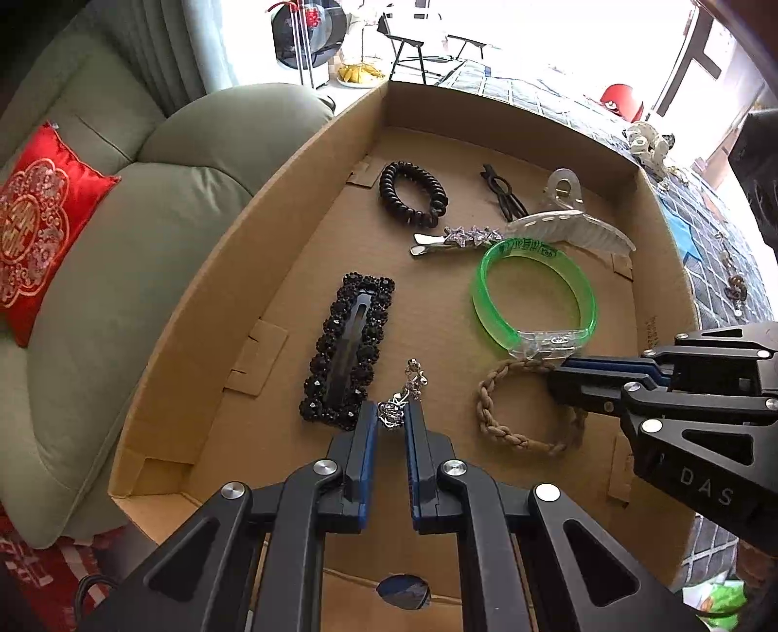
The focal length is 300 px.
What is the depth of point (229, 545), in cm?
4.8
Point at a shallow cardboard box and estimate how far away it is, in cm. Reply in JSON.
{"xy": [193, 435], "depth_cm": 11.1}
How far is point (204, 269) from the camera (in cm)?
10.3
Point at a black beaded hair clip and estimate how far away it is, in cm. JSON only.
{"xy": [341, 367], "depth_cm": 13.2}
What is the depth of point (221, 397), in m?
0.129
